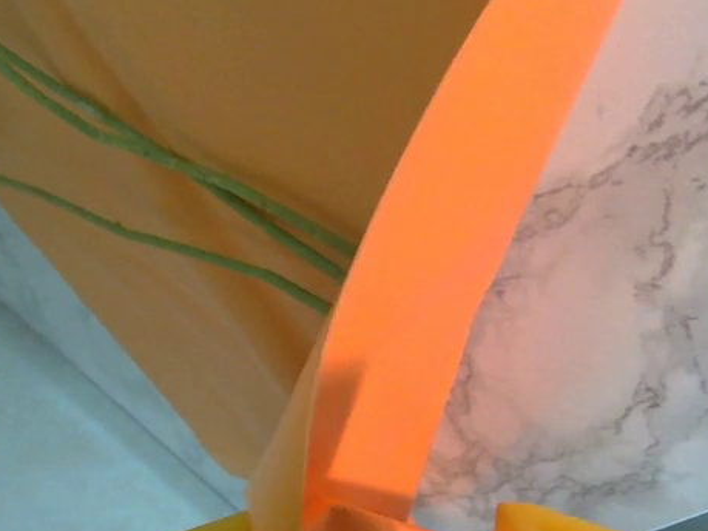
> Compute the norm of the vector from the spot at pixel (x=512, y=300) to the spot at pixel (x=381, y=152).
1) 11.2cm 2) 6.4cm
2) 6.4cm
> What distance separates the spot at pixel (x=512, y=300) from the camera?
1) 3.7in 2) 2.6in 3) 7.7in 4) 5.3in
3) 7.7in
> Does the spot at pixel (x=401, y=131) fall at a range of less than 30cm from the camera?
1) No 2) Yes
2) Yes
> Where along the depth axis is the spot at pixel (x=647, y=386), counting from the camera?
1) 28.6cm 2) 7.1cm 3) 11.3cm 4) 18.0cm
4) 18.0cm
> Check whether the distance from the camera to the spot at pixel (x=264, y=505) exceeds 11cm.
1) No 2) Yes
1) No
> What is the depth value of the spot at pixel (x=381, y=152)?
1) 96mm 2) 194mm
2) 194mm
